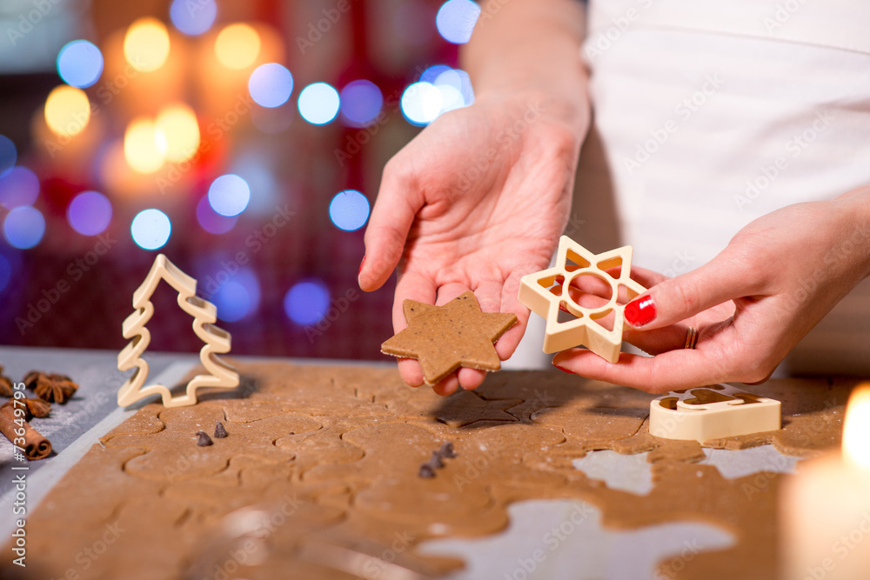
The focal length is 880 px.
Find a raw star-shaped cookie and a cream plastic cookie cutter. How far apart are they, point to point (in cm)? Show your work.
Raw star-shaped cookie: pixel (449, 336), depth ≈ 40.7 cm
Cream plastic cookie cutter: pixel (143, 339), depth ≈ 44.2 cm
Difference in the image plane ≈ 15.3 cm
Depth difference = 44.2 - 40.7 = 3.5 cm
Total distance = √(difference in the image plane² + depth difference²) = √(15.3² + 3.5²) = 15.7 cm
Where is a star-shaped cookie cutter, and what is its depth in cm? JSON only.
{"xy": [585, 318], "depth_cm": 39.6}
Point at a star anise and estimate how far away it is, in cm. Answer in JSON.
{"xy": [50, 386], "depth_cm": 45.3}
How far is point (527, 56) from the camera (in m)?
0.540
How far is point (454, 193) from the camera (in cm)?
47.0
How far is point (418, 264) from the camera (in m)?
0.468
